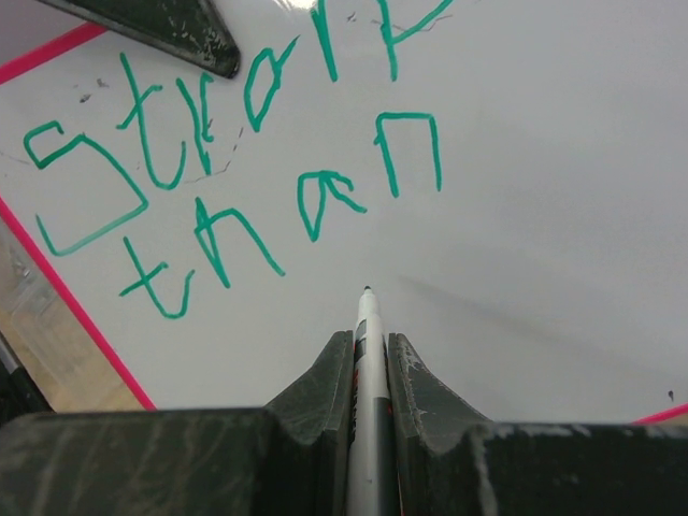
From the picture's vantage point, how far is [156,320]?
23.6 centimetres

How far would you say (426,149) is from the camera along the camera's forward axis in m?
0.197

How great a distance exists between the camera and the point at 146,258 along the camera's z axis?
0.740ft

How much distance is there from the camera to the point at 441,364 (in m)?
0.236

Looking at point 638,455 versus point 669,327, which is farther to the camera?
point 669,327

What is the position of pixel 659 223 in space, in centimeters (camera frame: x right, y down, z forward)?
(14.2, -1.6, 19.8)

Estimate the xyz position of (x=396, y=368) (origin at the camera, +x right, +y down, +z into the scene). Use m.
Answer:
(0.012, 0.026, 0.108)

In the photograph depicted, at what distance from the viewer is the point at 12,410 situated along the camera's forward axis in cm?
46.2

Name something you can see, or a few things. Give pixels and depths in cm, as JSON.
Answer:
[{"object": "white marker", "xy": [368, 323], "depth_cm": 14.4}]

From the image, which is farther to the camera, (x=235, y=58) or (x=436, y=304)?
(x=436, y=304)

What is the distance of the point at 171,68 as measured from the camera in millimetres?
196

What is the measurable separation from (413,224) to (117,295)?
146 millimetres

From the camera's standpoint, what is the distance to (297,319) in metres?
0.231

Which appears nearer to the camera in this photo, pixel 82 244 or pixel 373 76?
pixel 373 76

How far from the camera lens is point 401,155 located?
19.9 centimetres

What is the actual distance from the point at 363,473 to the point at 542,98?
0.539 feet

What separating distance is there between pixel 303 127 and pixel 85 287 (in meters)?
0.132

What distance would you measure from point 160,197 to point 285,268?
63 millimetres
